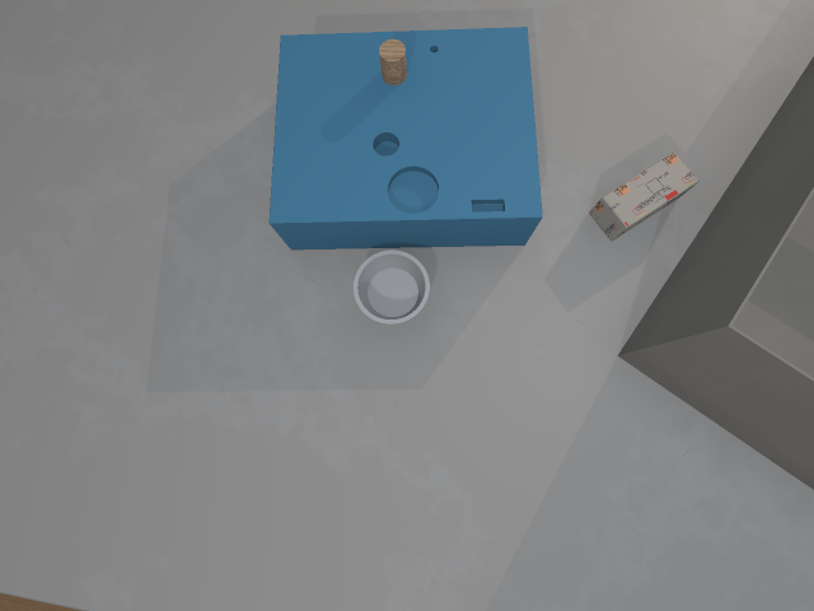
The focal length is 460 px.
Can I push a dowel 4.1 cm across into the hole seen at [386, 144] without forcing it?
No.
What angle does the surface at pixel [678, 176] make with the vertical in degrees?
~90 deg.
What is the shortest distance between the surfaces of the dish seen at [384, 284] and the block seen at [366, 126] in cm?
~1.0 cm.
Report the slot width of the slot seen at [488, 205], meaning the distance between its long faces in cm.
~1.0 cm.
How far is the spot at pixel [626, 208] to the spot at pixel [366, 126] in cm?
~21.8 cm.
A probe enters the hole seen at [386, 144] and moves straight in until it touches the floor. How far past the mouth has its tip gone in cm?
~1.2 cm.
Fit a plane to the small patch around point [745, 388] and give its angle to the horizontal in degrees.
~90 deg.
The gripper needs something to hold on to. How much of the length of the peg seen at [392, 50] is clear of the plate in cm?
~2.6 cm.
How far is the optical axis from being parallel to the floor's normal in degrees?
~13 deg.
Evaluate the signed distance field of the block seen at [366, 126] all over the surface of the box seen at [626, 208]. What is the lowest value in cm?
~5.7 cm.
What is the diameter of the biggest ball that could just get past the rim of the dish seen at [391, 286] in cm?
~5.5 cm.
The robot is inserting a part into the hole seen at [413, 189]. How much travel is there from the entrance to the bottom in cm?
~0.7 cm.
